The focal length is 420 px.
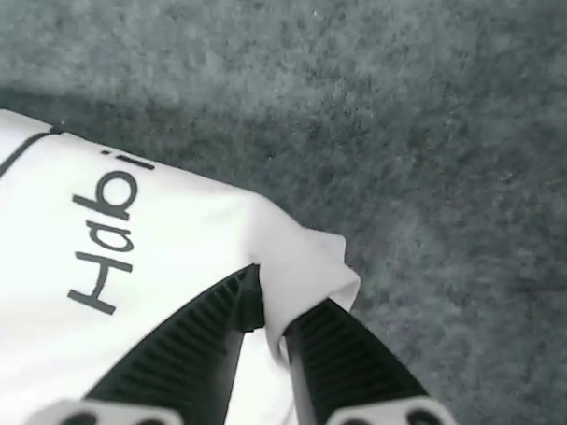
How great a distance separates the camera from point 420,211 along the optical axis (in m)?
0.15

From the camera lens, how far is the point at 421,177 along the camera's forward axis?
0.15m

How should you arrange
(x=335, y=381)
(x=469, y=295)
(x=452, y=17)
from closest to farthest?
(x=335, y=381), (x=452, y=17), (x=469, y=295)

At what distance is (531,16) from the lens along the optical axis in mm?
137

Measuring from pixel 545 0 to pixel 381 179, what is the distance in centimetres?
7.9

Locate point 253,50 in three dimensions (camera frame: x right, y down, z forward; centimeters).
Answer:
(-1.0, -5.5, 14.3)

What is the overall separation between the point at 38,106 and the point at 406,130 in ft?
0.42

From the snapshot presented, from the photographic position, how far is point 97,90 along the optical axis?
147mm

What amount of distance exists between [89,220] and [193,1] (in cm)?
7.9

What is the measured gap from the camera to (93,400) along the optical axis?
0.08 metres

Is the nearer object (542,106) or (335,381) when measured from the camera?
(335,381)

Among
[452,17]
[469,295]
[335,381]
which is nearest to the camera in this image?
[335,381]

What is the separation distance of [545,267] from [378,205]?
7.0 centimetres

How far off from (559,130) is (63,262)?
17.7cm

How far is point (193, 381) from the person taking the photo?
0.284 feet

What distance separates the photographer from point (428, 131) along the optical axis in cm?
14.8

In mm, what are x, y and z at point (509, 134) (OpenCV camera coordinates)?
(80, -28, 147)

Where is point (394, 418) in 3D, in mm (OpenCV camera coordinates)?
(19, 35, 72)

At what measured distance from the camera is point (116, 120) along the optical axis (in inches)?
5.90

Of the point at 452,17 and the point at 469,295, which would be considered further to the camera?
the point at 469,295

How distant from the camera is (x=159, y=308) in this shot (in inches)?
5.78
